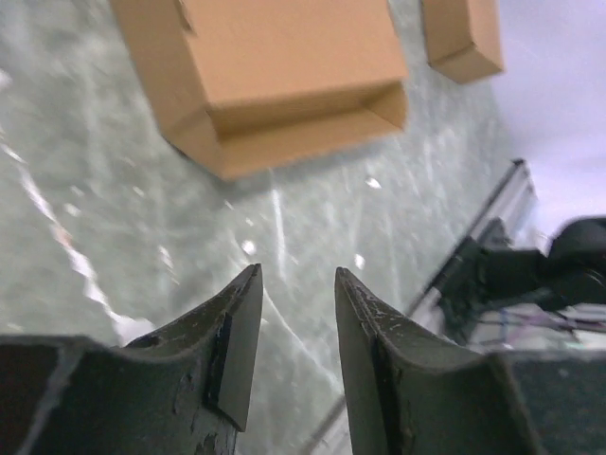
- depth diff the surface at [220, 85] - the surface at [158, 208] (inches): -1
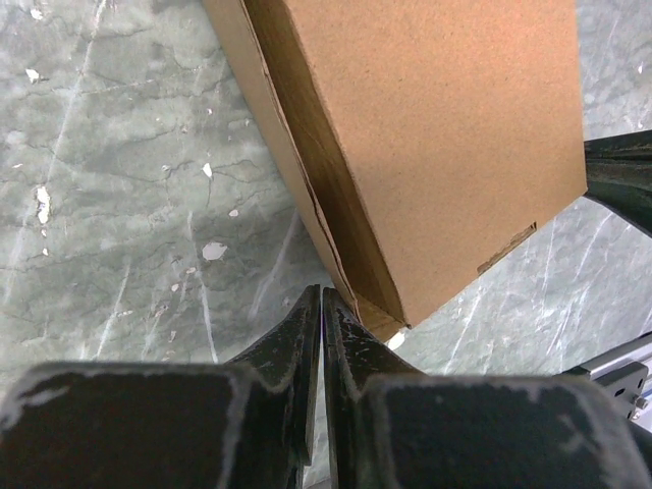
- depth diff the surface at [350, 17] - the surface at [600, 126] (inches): -6
